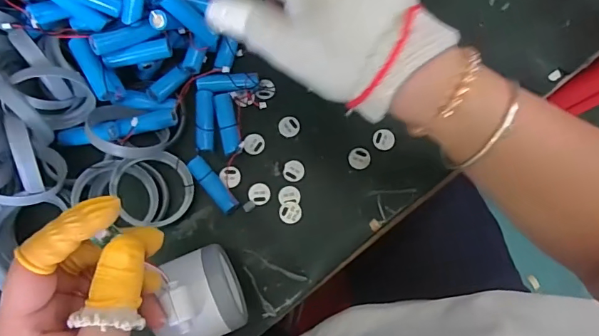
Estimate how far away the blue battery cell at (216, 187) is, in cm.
34.4
